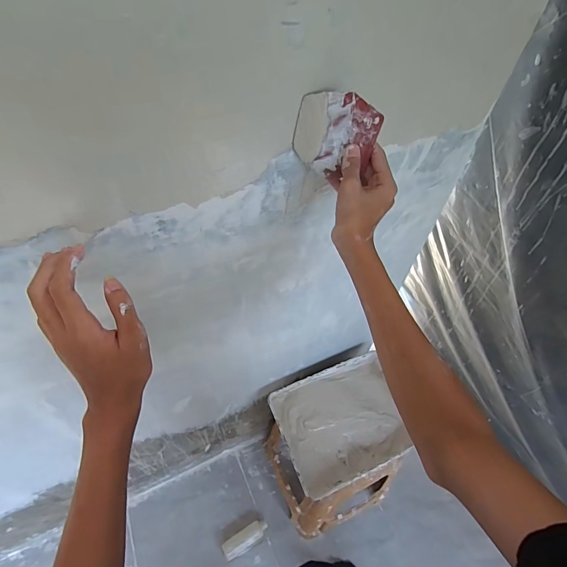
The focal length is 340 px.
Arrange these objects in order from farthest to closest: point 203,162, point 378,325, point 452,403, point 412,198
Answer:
point 412,198
point 203,162
point 378,325
point 452,403

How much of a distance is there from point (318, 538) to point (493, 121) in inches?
49.66

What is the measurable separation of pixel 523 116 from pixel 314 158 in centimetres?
46.9

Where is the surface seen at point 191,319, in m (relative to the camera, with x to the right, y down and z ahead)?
(-0.166, 0.066, 0.617)

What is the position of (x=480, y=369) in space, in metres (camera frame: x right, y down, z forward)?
(0.630, 0.277, 1.101)

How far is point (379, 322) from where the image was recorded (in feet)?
1.22

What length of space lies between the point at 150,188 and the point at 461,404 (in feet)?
1.32

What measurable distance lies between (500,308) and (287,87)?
31.56 inches

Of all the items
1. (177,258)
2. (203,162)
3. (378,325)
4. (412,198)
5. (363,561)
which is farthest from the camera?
(363,561)

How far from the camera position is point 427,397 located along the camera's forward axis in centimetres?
33.8

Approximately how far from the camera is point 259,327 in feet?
2.38

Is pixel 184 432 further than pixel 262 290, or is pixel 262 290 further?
pixel 184 432

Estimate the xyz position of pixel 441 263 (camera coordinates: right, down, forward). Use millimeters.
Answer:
(480, -59, 1044)

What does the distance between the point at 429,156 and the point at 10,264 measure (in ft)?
1.99

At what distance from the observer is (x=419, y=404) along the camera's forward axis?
34.2 centimetres

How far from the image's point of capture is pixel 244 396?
96.3 centimetres

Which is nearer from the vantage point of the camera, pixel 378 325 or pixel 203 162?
pixel 378 325

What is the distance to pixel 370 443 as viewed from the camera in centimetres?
88.7

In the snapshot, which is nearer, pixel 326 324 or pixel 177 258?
pixel 177 258

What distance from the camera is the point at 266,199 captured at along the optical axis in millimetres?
483

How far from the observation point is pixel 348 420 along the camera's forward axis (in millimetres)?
920

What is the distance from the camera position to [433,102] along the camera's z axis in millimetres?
499

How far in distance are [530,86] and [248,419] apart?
109.8cm
